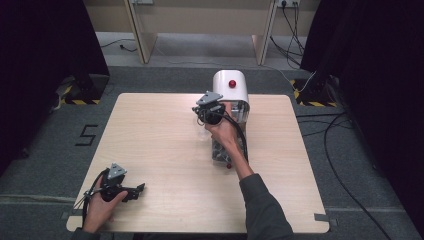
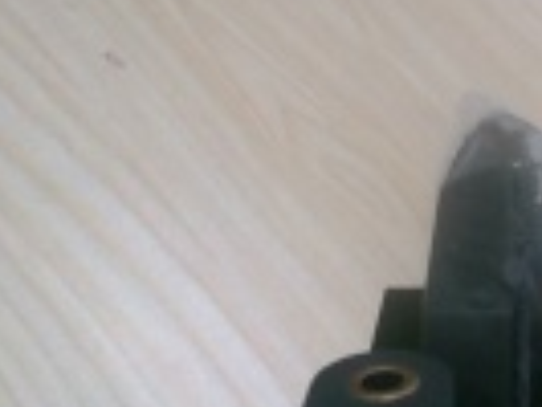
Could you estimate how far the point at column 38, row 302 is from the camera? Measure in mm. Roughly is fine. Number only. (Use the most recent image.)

277

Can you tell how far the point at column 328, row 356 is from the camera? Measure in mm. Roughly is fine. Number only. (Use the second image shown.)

269

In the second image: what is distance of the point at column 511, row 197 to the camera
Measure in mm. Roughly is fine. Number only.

94

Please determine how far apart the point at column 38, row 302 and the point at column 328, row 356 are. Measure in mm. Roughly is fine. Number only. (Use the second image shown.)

83

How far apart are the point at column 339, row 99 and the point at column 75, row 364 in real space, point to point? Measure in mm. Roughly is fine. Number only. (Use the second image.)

132

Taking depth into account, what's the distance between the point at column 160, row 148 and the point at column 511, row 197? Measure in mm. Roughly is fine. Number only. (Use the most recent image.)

227

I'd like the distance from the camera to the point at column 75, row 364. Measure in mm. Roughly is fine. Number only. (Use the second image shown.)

266

